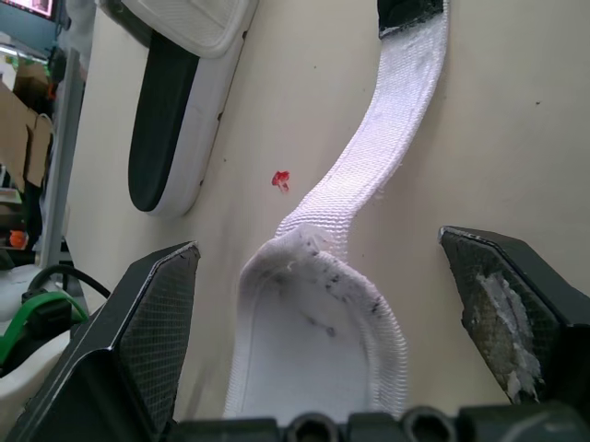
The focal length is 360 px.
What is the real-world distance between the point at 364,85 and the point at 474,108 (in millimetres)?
44

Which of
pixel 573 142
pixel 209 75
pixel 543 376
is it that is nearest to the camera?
pixel 543 376

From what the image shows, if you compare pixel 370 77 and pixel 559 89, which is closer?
pixel 559 89

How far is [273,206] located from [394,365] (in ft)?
0.327

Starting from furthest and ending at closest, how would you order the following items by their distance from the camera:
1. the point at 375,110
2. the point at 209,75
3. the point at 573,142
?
the point at 209,75, the point at 375,110, the point at 573,142

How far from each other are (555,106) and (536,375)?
0.214 feet

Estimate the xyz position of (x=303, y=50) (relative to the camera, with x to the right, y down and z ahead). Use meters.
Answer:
(0.003, -0.080, 0.165)

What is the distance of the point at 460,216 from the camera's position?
10.1cm

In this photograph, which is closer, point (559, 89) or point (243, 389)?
point (559, 89)

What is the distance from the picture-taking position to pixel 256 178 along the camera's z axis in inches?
7.21

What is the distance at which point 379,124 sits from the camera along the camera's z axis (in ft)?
0.367

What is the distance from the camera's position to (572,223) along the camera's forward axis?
0.271ft

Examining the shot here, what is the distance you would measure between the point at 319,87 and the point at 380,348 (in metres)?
0.111

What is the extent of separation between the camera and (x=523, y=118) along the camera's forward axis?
93 millimetres

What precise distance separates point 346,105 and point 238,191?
8.2cm

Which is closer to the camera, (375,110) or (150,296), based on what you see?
(150,296)

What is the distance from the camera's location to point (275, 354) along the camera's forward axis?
11.5 centimetres

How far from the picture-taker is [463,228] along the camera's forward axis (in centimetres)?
9.5

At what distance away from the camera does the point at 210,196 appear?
0.721 feet

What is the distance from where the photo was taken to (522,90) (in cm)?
9.4

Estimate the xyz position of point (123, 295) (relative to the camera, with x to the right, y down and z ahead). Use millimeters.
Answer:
(-33, 13, 68)

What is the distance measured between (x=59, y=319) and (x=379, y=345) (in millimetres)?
157

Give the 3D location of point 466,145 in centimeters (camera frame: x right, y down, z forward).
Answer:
(4.9, -2.2, 10.3)
